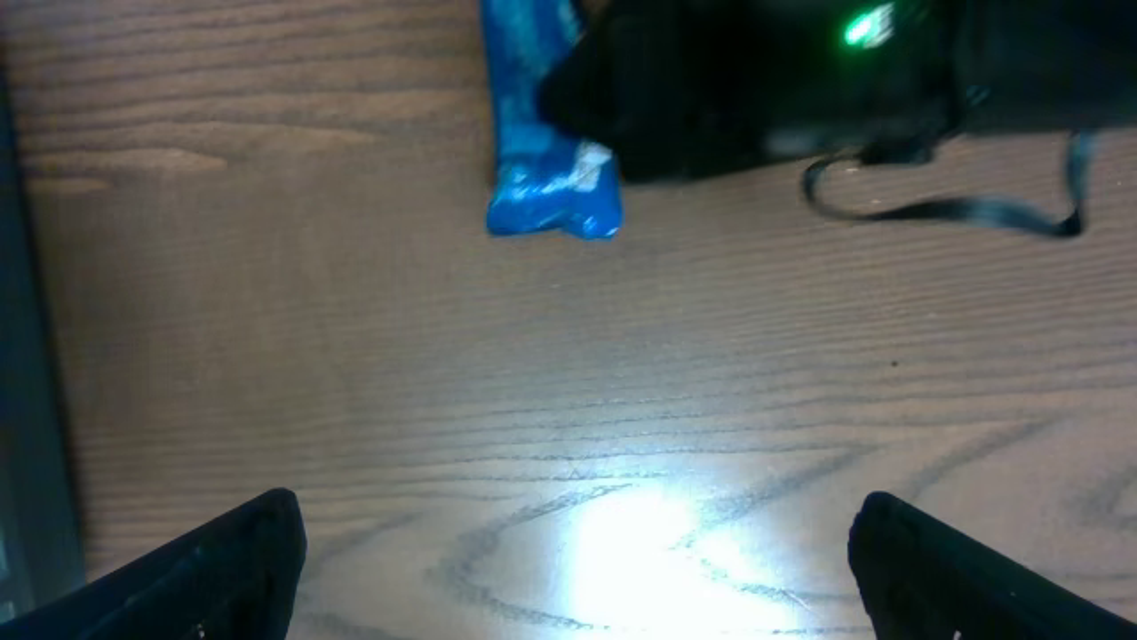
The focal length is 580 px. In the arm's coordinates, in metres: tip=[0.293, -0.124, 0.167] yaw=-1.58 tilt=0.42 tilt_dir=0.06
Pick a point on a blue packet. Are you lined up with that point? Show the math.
Blue packet: at (558, 178)
Spot straight below the gripper: (581, 380)
Gap right in the picture ≈ -0.010 m
Gap up in the picture ≈ 0.088 m
Picture right, in the arm's axes = (cos(yaw), sin(yaw)) = (cos(-1.58), sin(-1.58)) = (-0.009, -1.000)
Picture up, in the arm's axes = (-sin(yaw), cos(yaw)) = (1.000, -0.009)
Move = gap right × picture right + gap up × picture up = -0.010 × (-0.009, -1.000) + 0.088 × (1.000, -0.009) = (0.088, 0.009) m
New position = tip + move = (0.293, -0.124) + (0.088, 0.009) = (0.381, -0.115) m
Length of the move = √(0.088² + 0.009²) = 0.088 m
Lined up (within 0.02 m)? 0.088 ≥ 0.02, so no
